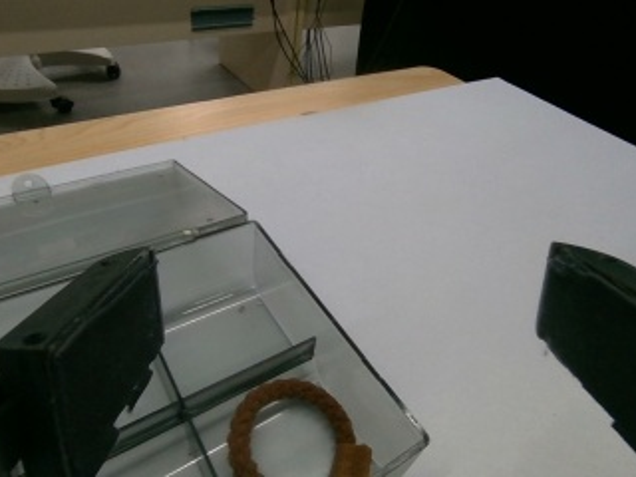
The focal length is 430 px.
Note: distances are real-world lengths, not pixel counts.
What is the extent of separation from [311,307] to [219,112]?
29.7cm

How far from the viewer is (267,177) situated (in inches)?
12.29

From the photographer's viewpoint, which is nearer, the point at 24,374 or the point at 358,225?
the point at 24,374

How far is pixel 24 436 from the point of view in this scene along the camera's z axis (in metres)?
0.059

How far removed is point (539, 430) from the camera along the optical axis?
0.640 feet

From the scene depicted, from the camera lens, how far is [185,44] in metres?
2.150

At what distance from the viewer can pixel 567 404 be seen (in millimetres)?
207

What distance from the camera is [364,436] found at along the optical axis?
0.168 m

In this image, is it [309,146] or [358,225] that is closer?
[358,225]

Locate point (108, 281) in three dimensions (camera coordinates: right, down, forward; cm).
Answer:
(-3.7, 0.8, 7.5)

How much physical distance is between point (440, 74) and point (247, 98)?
0.892ft

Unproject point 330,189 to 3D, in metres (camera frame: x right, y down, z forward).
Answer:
(0.009, -0.035, 0.311)

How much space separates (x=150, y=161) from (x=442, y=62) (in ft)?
3.366

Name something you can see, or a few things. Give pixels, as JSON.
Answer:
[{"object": "clear divided box", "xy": [281, 299]}, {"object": "brown braided ring", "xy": [297, 426]}]

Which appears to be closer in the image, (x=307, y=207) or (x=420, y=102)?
(x=307, y=207)

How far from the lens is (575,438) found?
0.637 ft

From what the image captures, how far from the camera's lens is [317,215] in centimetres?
28.8

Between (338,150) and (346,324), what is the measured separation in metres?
0.174
